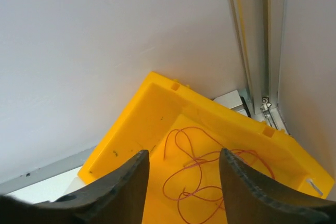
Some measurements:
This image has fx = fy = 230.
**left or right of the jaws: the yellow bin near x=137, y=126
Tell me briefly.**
Should be left.

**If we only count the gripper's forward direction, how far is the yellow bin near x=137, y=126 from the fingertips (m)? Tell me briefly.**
0.062m from the fingertips.

